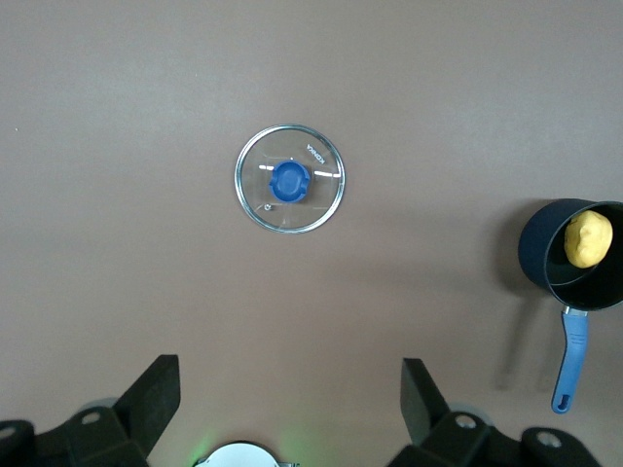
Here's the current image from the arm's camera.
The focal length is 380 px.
pos of the yellow potato relative to cam, x right, y down, z forward, in cm
Answer:
(41.6, -1.3, 56.6)
Tell me the x, y and z of the lid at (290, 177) as seen from the camera, in cm, with x right, y down, z forward.
Answer:
(-3.4, -8.6, 54.0)
